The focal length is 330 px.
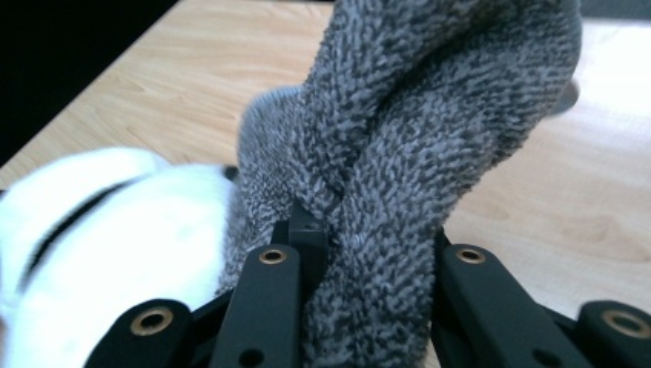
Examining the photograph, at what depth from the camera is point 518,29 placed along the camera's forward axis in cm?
7.2

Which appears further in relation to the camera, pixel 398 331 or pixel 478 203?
pixel 478 203

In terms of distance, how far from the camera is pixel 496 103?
7.4 cm

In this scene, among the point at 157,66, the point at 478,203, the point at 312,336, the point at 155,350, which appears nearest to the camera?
the point at 155,350

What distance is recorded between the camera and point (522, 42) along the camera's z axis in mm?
73

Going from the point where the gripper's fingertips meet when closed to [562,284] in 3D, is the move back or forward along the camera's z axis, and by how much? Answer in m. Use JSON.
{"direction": "forward", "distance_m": 0.065}

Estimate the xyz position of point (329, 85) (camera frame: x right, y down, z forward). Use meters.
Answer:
(0.001, -0.022, 0.075)

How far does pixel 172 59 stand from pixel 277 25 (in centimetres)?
15.5

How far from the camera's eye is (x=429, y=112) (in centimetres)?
7.4

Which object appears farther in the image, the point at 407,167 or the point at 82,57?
the point at 82,57

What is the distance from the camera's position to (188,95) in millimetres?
391

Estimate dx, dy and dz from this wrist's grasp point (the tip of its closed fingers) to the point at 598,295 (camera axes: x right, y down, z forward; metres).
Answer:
(0.132, 0.051, 0.058)

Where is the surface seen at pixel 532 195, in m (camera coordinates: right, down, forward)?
(0.129, 0.007, 0.207)

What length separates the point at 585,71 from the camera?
0.24m

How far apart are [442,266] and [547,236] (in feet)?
0.52

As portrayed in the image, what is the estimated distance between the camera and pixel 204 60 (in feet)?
1.38

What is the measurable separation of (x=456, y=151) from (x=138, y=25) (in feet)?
2.16

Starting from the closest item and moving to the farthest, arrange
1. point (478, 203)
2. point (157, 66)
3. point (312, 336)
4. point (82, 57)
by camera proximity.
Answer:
1. point (312, 336)
2. point (478, 203)
3. point (157, 66)
4. point (82, 57)

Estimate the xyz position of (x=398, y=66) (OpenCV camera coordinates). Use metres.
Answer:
(0.015, -0.025, 0.070)

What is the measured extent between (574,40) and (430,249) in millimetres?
57

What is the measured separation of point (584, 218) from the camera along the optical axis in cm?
19.1

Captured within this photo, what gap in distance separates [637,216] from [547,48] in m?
0.17

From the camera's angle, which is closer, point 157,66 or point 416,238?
point 416,238

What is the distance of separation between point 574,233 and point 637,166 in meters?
0.06

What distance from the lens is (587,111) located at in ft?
0.74

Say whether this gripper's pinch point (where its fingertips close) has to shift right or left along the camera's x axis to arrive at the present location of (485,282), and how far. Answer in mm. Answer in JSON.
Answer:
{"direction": "right", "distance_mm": 22}

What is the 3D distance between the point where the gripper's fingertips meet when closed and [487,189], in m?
0.14
